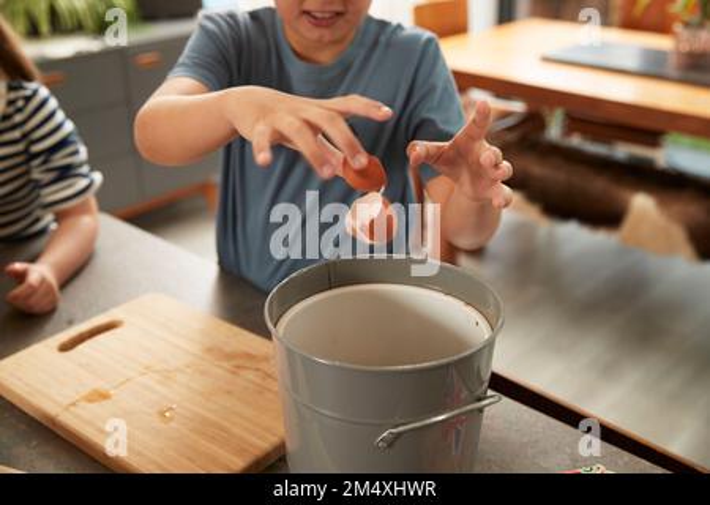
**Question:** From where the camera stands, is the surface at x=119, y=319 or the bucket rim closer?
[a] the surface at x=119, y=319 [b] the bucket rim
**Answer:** b

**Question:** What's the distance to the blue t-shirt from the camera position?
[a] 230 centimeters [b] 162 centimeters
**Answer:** b

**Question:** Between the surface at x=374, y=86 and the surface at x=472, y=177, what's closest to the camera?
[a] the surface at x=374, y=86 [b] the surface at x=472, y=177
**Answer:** b

